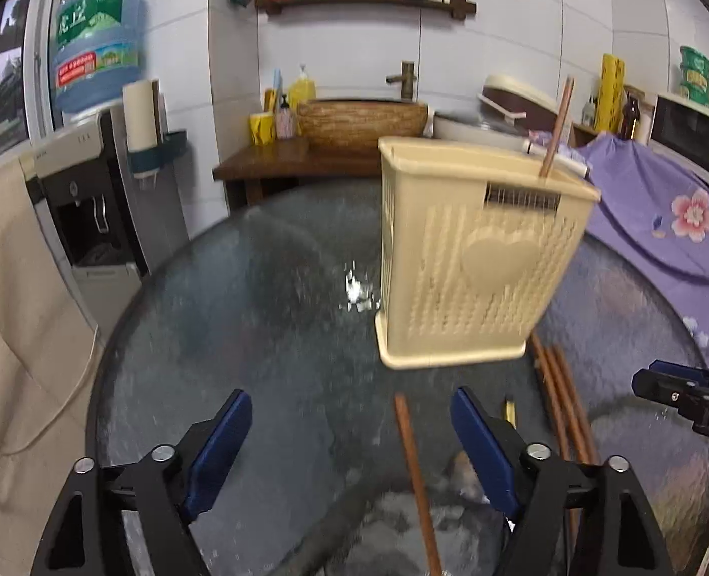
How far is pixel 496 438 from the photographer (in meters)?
0.073

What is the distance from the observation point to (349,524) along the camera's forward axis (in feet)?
0.469

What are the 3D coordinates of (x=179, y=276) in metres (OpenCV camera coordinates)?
(-0.213, -0.017, 0.333)

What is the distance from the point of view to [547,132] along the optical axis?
77.7cm

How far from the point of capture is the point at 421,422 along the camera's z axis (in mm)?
200

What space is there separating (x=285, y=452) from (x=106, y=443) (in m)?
0.154

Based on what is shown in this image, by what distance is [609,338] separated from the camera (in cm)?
26.1

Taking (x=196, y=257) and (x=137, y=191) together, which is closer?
(x=196, y=257)

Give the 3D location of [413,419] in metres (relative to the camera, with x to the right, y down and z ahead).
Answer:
(0.042, 0.093, 0.202)

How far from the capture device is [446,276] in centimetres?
18.3

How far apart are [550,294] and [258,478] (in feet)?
0.798

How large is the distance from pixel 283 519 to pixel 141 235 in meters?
0.777

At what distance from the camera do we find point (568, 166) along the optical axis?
0.613 m

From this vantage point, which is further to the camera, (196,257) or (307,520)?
(196,257)

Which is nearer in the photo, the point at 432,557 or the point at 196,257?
the point at 432,557

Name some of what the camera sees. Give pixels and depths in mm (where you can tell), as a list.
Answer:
- loose chopstick [421,502]: 154 mm
- cream utensil basket [474,256]: 171 mm
- round glass desk [263,281]

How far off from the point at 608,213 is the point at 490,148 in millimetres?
362

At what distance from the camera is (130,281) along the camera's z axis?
672mm
